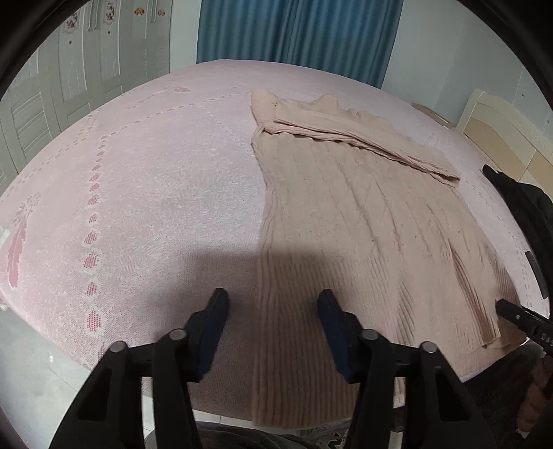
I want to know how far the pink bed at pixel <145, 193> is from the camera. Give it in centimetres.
17.1 cm
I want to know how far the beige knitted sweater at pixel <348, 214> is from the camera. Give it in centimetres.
18.2 cm
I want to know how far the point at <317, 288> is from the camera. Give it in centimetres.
13.3 cm
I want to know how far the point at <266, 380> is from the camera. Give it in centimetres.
9.5 cm
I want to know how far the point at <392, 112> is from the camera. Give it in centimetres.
60.2 cm
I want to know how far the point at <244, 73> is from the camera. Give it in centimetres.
64.5 cm
